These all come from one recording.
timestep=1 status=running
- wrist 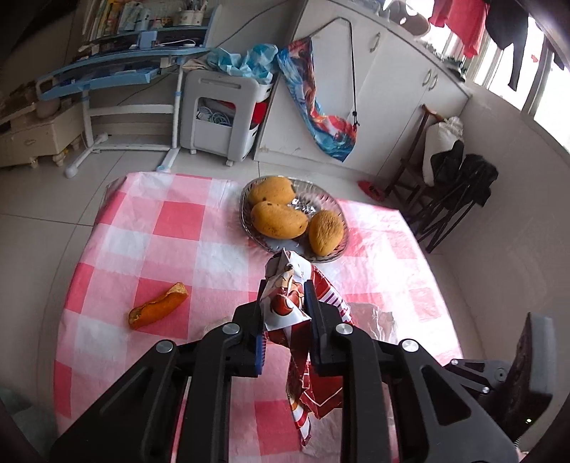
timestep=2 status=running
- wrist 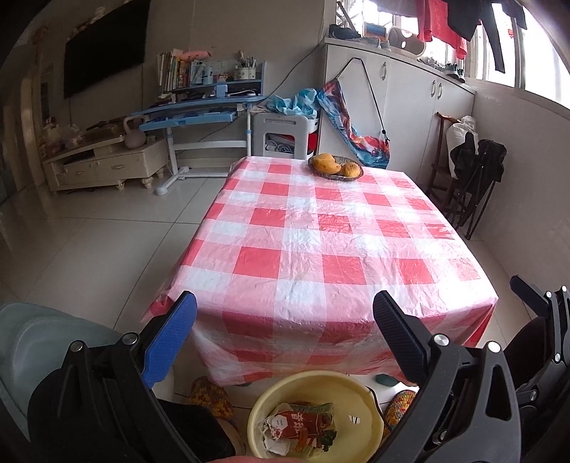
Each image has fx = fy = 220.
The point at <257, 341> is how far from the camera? 0.257 m
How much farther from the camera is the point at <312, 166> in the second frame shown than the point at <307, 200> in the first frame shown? 0.234 m
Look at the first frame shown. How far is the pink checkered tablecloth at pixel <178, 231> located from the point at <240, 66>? 0.850 m
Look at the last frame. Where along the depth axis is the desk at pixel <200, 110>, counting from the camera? 1.022 m
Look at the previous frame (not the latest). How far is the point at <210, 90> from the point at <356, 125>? 0.739 m
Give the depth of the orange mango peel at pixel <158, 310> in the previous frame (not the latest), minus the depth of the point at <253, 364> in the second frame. -0.169 m
